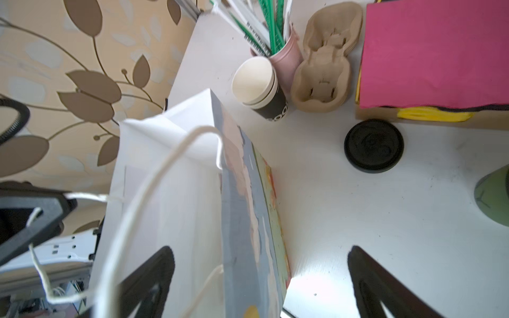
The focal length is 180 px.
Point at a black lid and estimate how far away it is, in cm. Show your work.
Position in the image: (373, 140)
Edges: (373, 119), (373, 172)
Size in pixels = 172 - 119 = 53 px
Actual size: about 8.6 cm
Depth = focal length * actual size / size in pixels = 180 * 8.6 / 53 = 29.2 cm
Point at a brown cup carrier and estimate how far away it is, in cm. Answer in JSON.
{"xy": [320, 87], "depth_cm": 37.6}
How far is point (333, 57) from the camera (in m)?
0.336
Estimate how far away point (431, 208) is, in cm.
26.6
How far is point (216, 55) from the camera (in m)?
0.612
